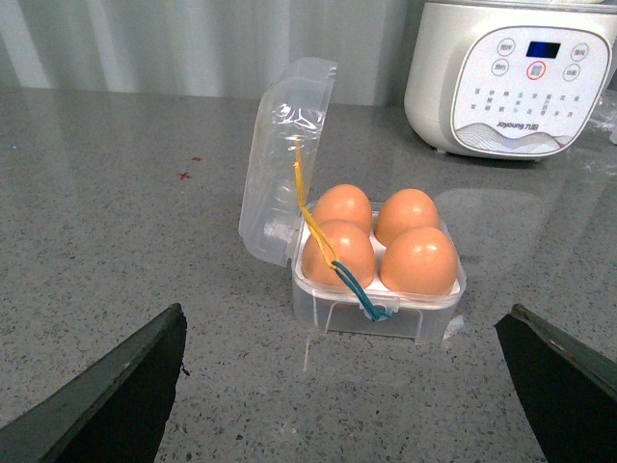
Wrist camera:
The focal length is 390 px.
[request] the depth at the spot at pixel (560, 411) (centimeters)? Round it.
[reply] 8 centimeters.
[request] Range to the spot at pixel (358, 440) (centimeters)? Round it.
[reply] 17 centimeters.
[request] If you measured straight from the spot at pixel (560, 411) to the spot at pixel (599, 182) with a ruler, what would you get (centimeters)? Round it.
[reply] 48 centimeters.
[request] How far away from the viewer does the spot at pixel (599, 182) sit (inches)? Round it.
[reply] 18 inches.
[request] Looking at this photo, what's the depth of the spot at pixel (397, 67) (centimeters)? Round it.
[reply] 66 centimeters.
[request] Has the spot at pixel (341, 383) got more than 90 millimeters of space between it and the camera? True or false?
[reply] True.
